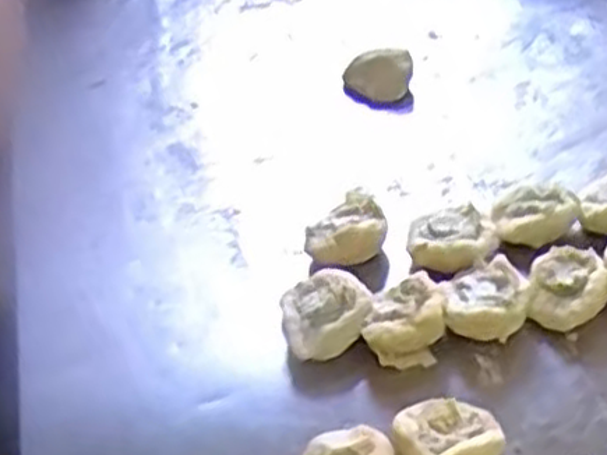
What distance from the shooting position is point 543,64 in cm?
67.7

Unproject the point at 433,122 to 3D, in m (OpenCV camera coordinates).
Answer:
(0.090, -0.073, 0.648)

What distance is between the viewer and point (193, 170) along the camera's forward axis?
0.626 m

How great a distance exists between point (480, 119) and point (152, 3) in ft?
0.992

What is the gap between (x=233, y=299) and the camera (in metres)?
0.541

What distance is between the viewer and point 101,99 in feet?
2.228

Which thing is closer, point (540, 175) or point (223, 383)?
point (223, 383)

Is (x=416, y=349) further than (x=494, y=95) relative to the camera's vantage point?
No

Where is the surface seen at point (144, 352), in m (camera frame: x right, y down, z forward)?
(-0.086, 0.068, 0.515)

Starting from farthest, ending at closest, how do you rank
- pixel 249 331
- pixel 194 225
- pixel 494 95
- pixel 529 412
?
pixel 494 95, pixel 194 225, pixel 249 331, pixel 529 412

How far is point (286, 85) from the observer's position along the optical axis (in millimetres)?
681

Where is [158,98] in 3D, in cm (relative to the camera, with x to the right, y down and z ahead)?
(-10.4, -9.2, 68.1)

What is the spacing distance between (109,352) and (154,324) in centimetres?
2.9

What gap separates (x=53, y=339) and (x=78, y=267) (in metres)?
0.058

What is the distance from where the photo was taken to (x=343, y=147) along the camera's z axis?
625mm

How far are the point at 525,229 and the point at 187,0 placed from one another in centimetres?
38.6

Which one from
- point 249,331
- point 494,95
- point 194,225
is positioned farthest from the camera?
point 494,95

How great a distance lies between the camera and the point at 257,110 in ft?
2.154

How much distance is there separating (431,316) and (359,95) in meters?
0.235

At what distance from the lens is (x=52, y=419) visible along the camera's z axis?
1.589ft

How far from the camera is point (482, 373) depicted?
48.4 cm

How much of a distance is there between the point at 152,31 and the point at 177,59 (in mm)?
49
